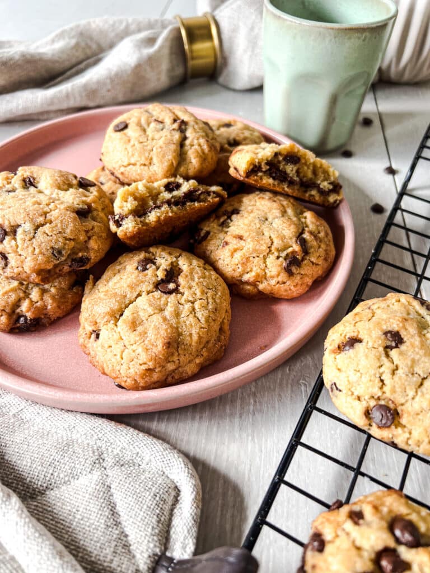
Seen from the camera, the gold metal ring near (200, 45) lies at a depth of 56 cm.
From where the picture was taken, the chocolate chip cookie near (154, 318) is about 36 cm away.
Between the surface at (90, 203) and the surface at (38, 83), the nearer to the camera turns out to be the surface at (90, 203).
